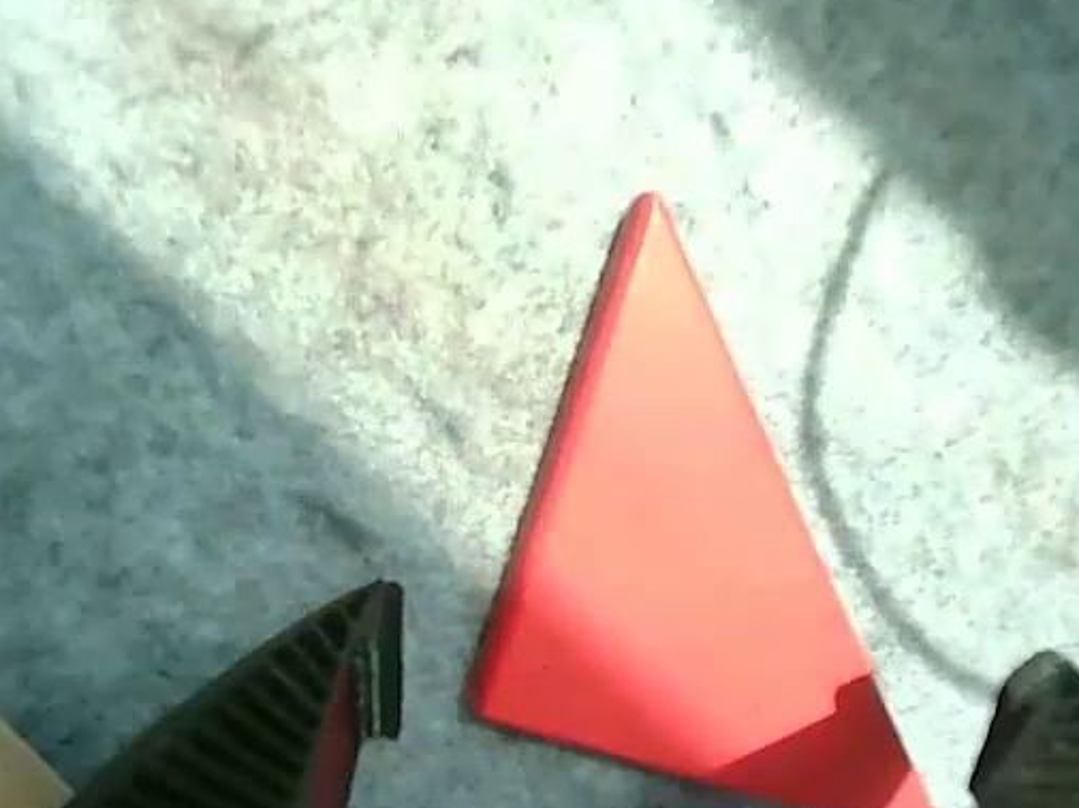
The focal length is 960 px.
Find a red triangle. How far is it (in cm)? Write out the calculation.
Pixel: (669, 633)
Endpoints: (477, 663), (799, 515)
Apparent span = √((799 − 477)² + (663 − 515)²) = 354 px
Physical span ≈ 4.8 cm
Depth = focal length × physical span ÷ apparent span = 960 × 4.8 ÷ 354 = 13.0 cm
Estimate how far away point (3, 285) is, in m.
0.117
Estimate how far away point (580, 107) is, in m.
0.125
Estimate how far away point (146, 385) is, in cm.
12.1
